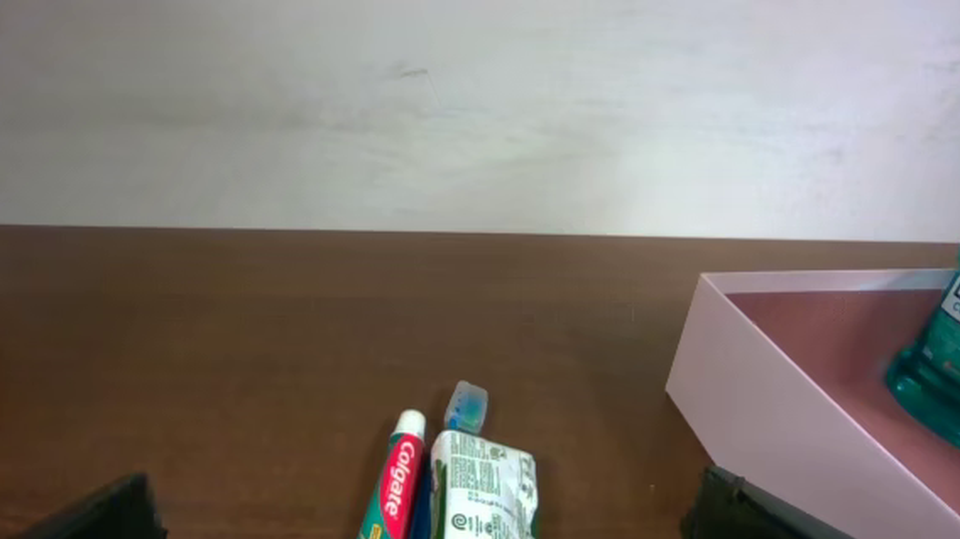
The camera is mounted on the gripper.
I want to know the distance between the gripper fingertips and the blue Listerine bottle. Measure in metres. 0.410
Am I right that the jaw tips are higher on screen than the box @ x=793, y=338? no
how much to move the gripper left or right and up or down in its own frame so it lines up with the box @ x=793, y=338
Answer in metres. 0.246 right, then 0.110 down
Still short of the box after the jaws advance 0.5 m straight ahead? no
